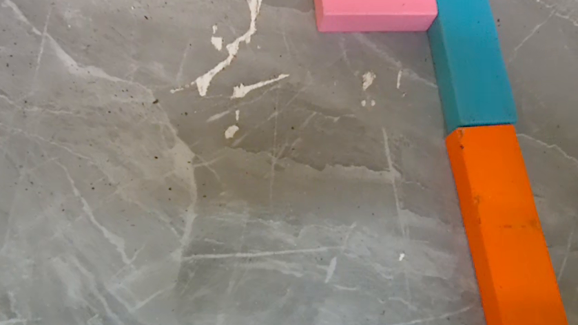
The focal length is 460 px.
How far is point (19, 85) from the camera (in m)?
0.216
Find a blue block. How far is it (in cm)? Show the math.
Location: (468, 69)
Endpoints: (431, 49), (497, 36)
Size in the image = √((497 − 431)² + (49 − 36)²) = 67 px
True size ≈ 3.3 cm
Depth = focal length × true size ÷ size in the image = 460 × 3.3 ÷ 67 = 22.7 cm
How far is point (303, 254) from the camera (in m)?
0.207
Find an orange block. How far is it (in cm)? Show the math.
Location: (505, 238)
Endpoints: (468, 240), (539, 223)
Size in the image = √((539 − 468)² + (240 − 223)²) = 73 px
True size ≈ 3.2 cm
Depth = focal length × true size ÷ size in the image = 460 × 3.2 ÷ 73 = 20.2 cm
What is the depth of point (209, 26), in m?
0.236
